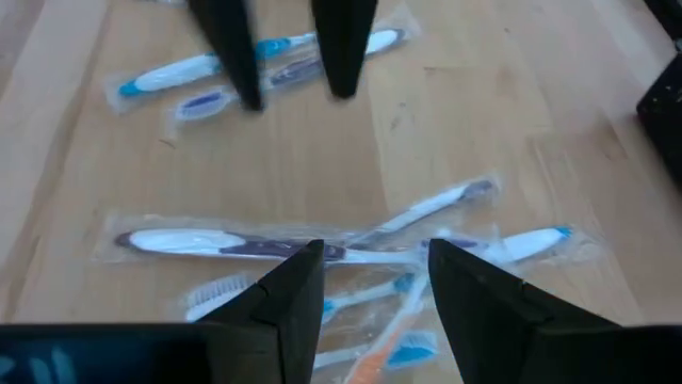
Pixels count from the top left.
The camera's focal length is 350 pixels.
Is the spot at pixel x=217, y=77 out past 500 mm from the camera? no
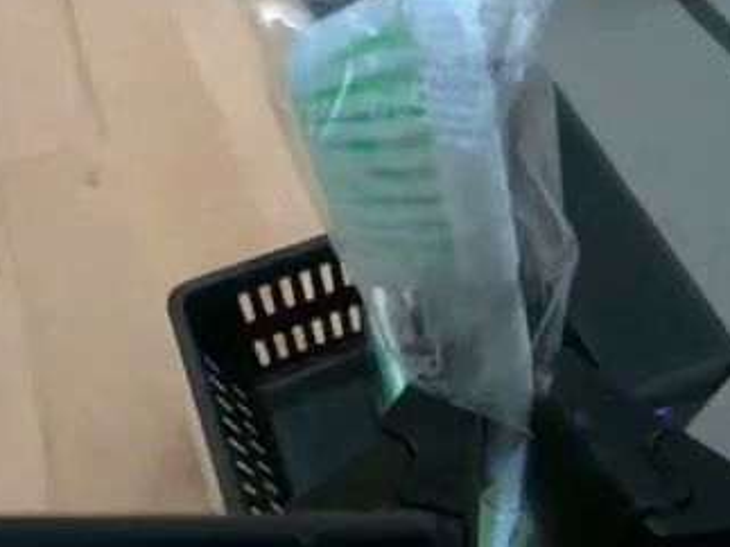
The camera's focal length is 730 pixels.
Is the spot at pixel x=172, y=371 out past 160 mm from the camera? yes
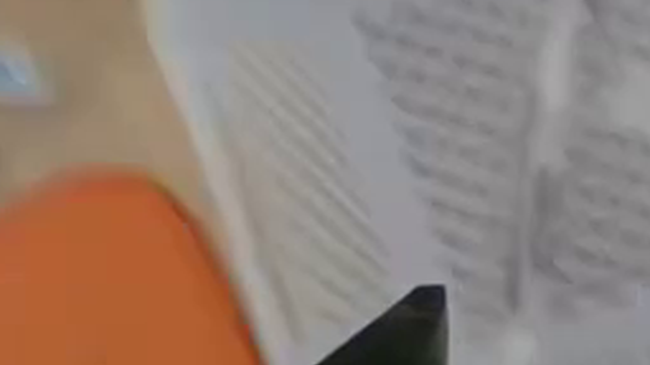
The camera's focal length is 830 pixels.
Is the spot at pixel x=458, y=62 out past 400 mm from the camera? no
